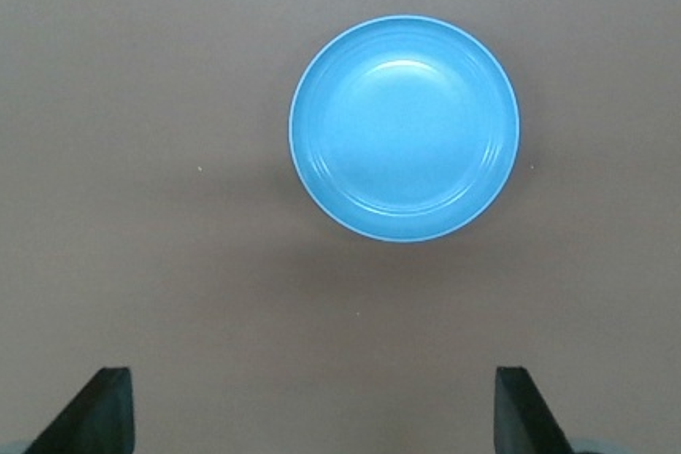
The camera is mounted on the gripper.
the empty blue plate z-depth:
21.5 inches
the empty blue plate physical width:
7.8 inches
